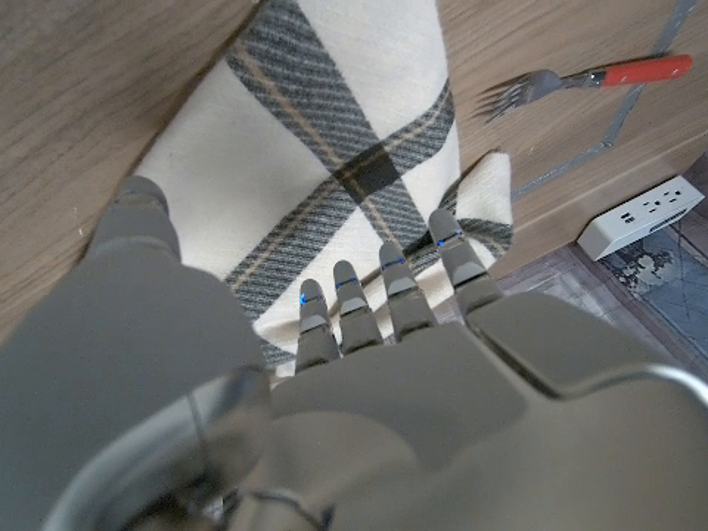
Query: the point at x=47, y=180 further from lens than the fork @ x=583, y=80
Yes or no?
Result: No.
Query: Can you tell how far the point at x=469, y=27 is from the camera in inches?
Result: Approximately 8.0 in.
Query: Which is at a greater distance from the camera, the point at x=177, y=49 or the point at x=0, y=322?
Result: The point at x=0, y=322.
Query: Is the point at x=86, y=24 more distant from the camera than 2 in? Yes or no?
Result: Yes.
